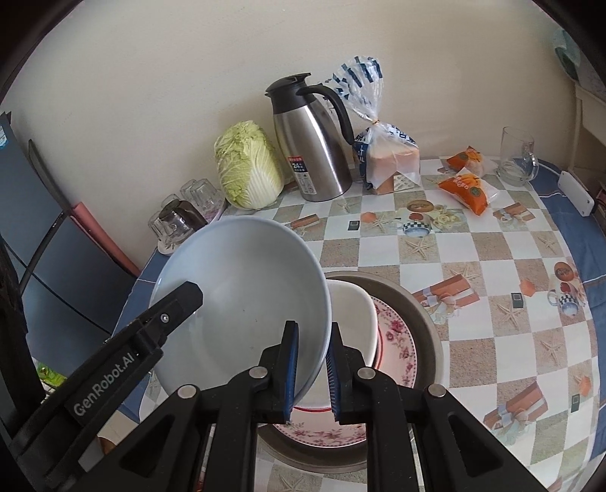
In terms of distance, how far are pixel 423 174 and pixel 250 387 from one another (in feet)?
1.750

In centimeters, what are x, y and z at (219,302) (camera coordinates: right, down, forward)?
(-6.0, 2.4, 14.9)

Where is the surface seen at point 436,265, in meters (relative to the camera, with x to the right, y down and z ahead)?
(0.196, -0.003, 0.312)

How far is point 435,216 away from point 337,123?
0.268 metres

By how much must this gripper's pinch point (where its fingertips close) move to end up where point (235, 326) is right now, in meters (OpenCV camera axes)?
(-0.048, 0.002, 0.015)

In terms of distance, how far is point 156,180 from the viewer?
715 mm

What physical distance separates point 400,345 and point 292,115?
16.48 inches

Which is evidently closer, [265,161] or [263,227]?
[263,227]

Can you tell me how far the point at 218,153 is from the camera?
0.438m

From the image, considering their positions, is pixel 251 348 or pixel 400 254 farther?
pixel 400 254

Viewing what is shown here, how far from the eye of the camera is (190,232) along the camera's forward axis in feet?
1.916

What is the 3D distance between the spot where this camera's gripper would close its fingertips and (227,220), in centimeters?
8.1

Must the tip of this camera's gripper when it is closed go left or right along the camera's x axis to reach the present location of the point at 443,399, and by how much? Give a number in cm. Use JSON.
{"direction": "right", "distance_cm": 4.4}

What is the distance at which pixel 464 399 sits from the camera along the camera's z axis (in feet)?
0.630

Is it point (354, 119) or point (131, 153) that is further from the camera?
point (131, 153)

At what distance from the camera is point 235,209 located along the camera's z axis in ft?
2.000

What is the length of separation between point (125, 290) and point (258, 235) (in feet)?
5.189

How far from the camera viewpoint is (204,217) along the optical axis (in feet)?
2.025

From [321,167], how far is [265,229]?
36.4 cm

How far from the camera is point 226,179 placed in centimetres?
46.8

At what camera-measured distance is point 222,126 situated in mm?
524

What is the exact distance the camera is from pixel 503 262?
0.267 meters

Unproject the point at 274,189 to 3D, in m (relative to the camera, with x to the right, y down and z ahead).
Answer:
(-0.075, -0.180, 0.516)

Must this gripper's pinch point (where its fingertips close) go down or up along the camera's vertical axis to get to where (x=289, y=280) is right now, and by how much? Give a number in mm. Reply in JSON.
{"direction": "up", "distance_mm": 29}

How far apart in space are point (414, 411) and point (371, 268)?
0.303 metres

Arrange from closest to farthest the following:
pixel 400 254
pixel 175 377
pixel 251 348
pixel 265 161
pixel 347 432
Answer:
pixel 175 377, pixel 251 348, pixel 347 432, pixel 400 254, pixel 265 161

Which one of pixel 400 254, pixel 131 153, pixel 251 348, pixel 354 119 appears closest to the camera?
pixel 251 348
